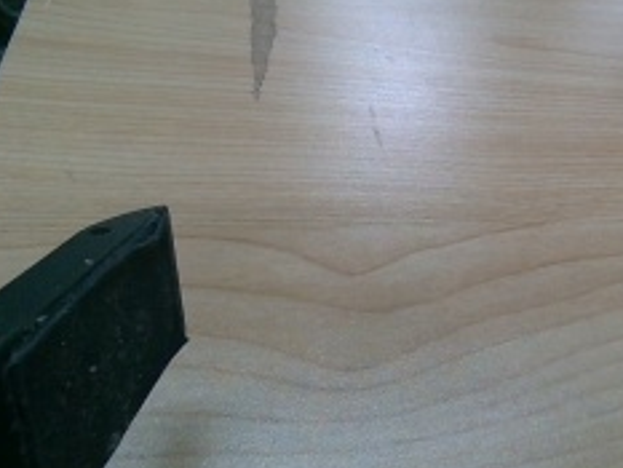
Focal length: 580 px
So is the point at (600, 330) further from the camera than 80 millimetres, would you say?
[A] Yes
[B] No
Answer: [A] Yes
In the actual world, the point at (276, 445) is how far from the point at (474, 327)?
[A] 52 millimetres
[B] 13 millimetres
[C] 7 millimetres
[D] 26 millimetres
Answer: [A] 52 millimetres
how far away is the point at (207, 373) from the camera in this shot
[A] 125 millimetres
[B] 186 millimetres
Answer: [A] 125 millimetres
What's the distance to the point at (247, 217) from the camera position?
[A] 151 millimetres
[B] 328 millimetres
Answer: [A] 151 millimetres
Work out how far the point at (517, 177) is from the camera's viewpoint.
[A] 48 millimetres
[B] 167 millimetres
[C] 26 millimetres
[D] 89 millimetres
Answer: [B] 167 millimetres
